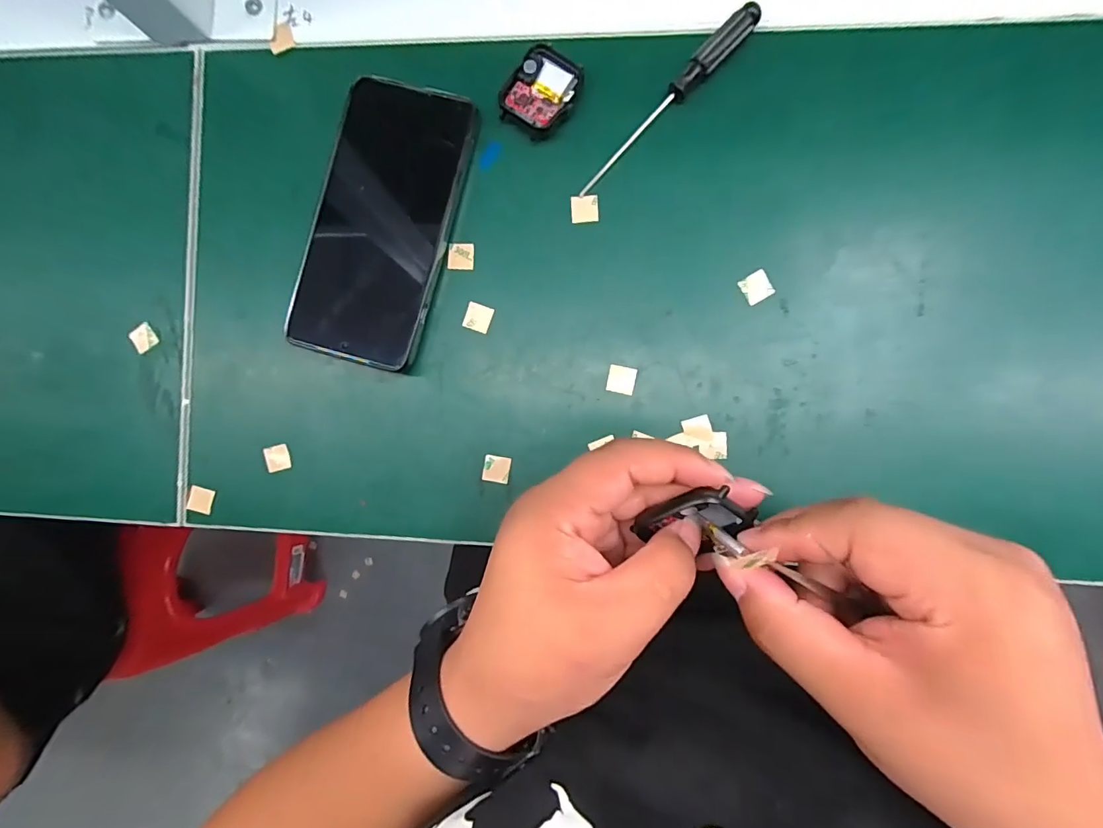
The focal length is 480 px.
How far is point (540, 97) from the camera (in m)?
0.272
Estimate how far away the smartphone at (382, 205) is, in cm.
28.1
